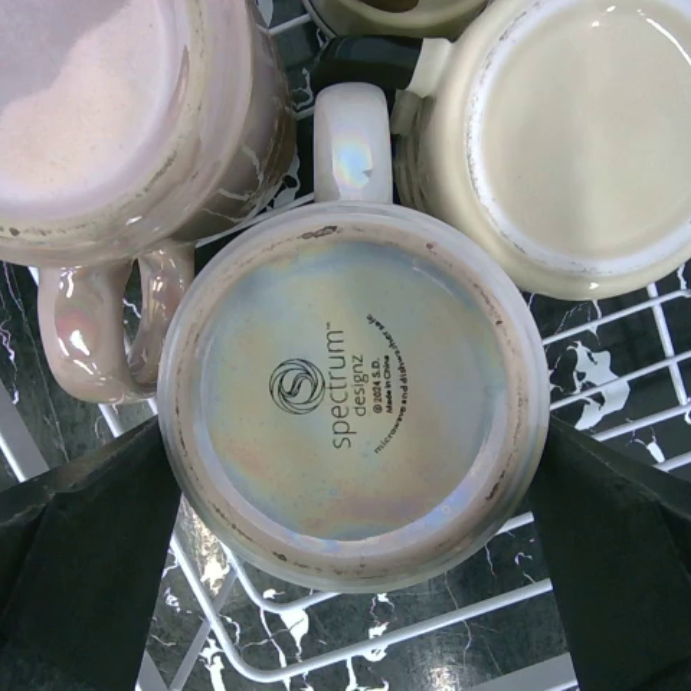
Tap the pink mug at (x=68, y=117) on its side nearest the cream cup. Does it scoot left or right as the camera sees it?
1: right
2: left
2
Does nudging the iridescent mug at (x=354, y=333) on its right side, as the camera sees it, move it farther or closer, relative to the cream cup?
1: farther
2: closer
1
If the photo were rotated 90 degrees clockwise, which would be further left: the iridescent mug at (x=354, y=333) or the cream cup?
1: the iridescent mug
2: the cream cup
1
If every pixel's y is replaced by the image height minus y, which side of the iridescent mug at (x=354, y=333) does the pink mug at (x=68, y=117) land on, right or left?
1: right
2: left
2
